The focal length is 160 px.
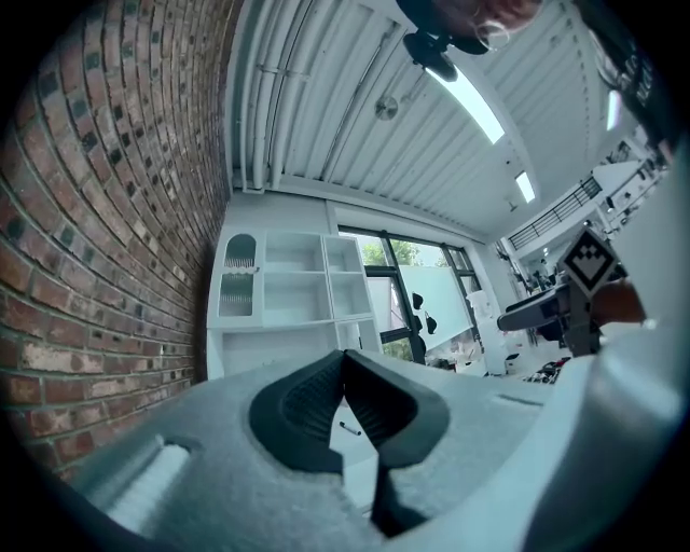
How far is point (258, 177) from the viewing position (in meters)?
1.207

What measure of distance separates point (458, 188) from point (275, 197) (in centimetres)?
276.8

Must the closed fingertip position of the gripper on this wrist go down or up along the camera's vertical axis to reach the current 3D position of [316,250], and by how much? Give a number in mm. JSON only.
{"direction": "up", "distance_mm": 219}

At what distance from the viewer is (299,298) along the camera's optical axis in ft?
3.866

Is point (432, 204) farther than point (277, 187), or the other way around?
point (432, 204)

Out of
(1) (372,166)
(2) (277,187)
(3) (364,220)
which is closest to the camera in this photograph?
(2) (277,187)

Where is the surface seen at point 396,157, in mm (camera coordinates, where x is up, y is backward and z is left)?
(1364, -1659, -630)

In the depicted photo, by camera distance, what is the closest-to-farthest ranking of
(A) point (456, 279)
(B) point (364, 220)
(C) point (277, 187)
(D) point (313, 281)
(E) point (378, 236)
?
(D) point (313, 281)
(C) point (277, 187)
(B) point (364, 220)
(E) point (378, 236)
(A) point (456, 279)

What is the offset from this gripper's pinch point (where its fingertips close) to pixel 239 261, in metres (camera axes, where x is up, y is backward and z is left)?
(0.116, -0.760, 0.622)

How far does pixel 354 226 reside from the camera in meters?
2.305

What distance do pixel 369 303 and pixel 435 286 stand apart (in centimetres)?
200.8

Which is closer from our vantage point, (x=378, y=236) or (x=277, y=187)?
(x=277, y=187)

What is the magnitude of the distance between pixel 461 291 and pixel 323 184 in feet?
10.237

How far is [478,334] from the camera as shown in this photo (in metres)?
2.427

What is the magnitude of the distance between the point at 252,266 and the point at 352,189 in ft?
5.472

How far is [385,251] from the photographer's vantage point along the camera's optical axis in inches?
93.78

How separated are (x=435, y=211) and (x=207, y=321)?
341.5 centimetres

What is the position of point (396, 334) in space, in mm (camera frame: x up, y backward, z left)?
(-742, -1796, -621)

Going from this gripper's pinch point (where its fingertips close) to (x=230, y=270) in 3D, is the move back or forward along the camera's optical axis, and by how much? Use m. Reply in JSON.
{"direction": "forward", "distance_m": 0.709}

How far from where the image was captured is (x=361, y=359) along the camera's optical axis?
0.094 meters

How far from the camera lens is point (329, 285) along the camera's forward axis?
1.037 meters

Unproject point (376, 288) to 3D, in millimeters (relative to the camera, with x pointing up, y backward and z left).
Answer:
(-218, -2115, -441)

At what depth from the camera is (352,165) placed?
1.698 m

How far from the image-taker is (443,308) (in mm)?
2418

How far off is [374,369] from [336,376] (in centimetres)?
3.0

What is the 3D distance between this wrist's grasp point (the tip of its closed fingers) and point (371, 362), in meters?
0.023

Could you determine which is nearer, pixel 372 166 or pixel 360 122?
pixel 360 122
